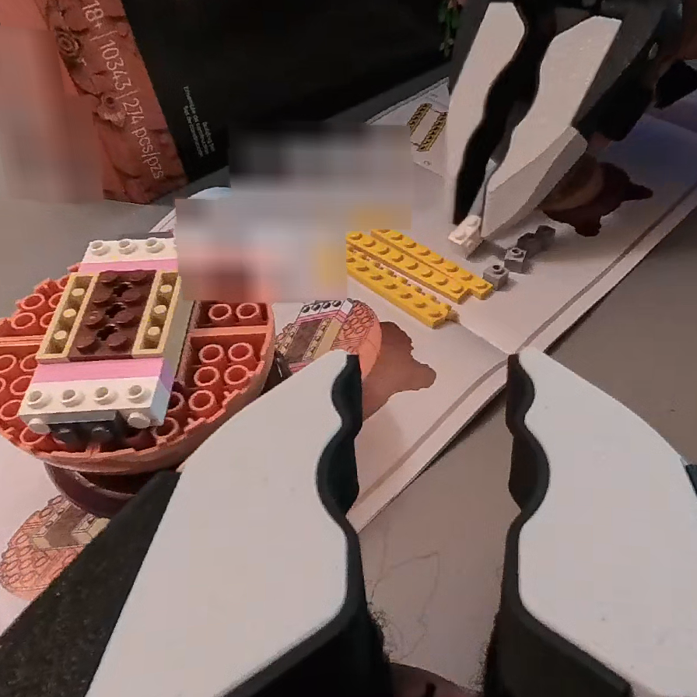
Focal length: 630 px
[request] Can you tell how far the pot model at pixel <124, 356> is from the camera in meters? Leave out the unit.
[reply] 0.170
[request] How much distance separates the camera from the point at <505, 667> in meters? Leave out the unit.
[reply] 0.074
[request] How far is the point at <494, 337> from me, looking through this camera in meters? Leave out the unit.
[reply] 0.244
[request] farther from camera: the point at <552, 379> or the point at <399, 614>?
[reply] point at <399, 614>
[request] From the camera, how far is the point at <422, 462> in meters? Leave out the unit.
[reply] 0.210
